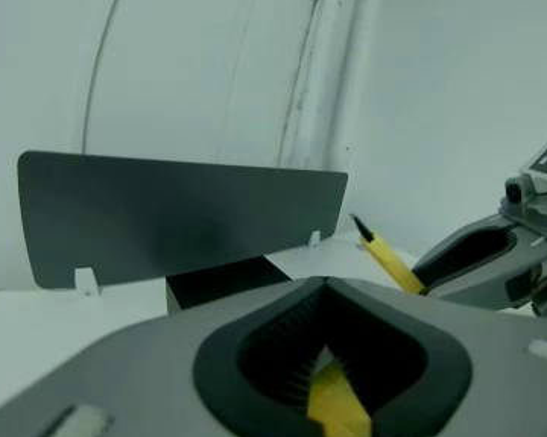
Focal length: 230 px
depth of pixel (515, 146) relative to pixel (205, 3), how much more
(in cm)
Around 7.3 centimetres
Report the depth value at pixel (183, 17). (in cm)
Around 38.0 centimetres
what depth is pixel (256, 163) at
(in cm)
Around 66.2 centimetres
